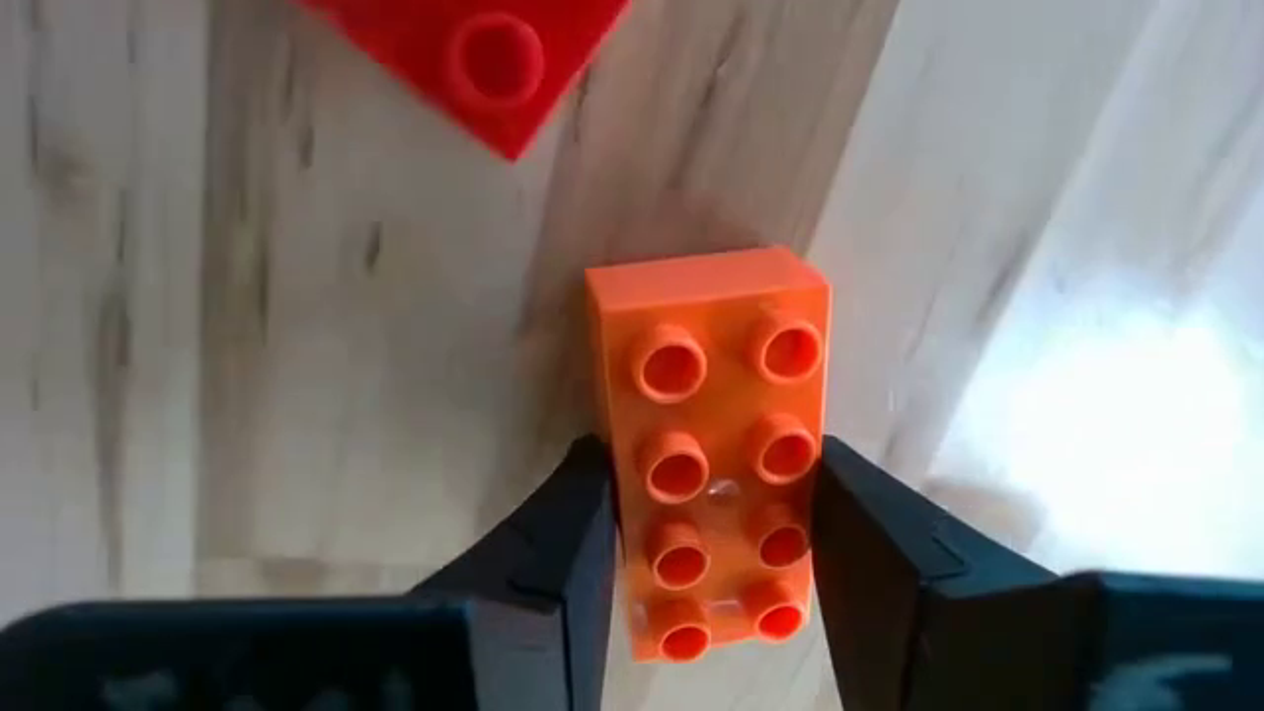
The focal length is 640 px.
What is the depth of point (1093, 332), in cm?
12.6
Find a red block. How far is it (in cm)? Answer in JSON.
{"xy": [488, 56], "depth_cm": 6.6}
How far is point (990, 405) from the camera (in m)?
0.128
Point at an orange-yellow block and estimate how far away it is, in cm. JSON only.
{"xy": [708, 322], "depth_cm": 8.6}
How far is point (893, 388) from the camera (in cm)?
12.0
